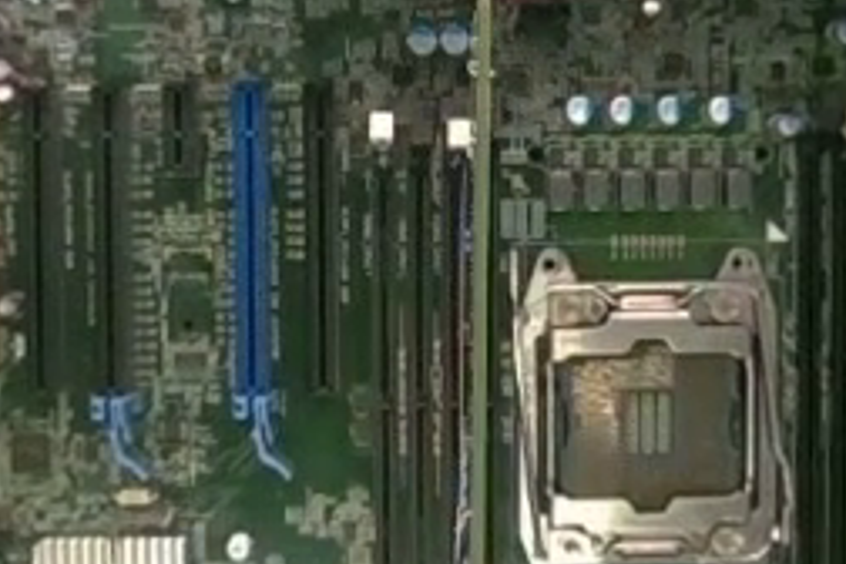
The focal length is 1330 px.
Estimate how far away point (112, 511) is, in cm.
38.8
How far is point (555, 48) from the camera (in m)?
0.386
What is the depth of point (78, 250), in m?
0.386
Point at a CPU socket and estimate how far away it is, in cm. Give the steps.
Location: (646, 377)
Edge pixels: (520, 423), (778, 418)
Apparent span = √((778 − 520)² + (423 − 418)²) = 258 px
Physical span ≈ 7.6 cm
Depth = focal length × physical span / apparent span = 1330 × 7.6 / 258 = 39.2 cm
